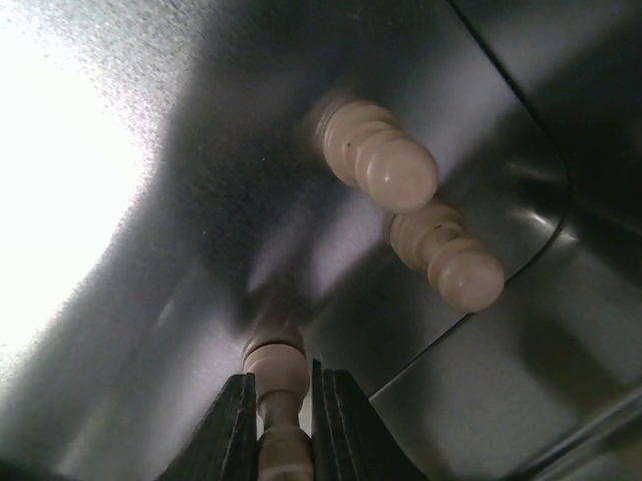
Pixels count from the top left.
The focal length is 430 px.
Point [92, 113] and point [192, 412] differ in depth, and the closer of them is point [92, 113].
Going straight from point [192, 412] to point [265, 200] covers 2.5 inches.
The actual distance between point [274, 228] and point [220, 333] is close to 1.2 inches.
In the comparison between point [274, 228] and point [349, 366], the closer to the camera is point [274, 228].
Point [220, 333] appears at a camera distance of 4.1 inches.
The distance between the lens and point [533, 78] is 3.5 inches.
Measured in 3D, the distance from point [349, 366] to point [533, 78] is 3.1 inches.
